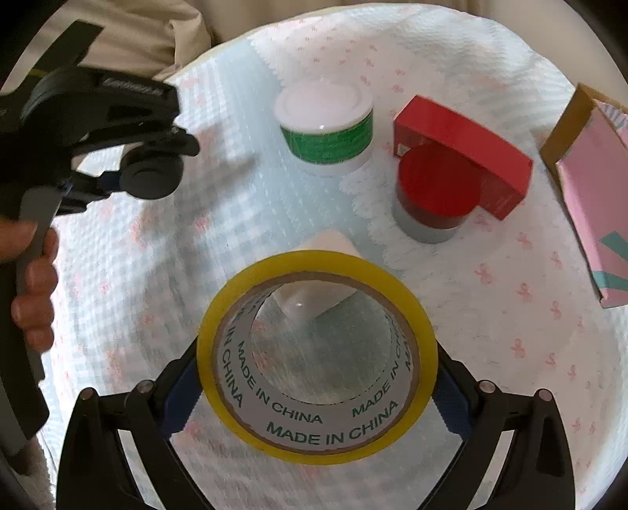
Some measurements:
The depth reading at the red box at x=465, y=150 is 11.4 cm.
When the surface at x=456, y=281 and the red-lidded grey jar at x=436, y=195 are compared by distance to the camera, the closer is the red-lidded grey jar at x=436, y=195.
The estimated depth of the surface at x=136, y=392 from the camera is 5.7 cm.
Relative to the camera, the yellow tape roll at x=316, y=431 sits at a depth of 9.6 cm.
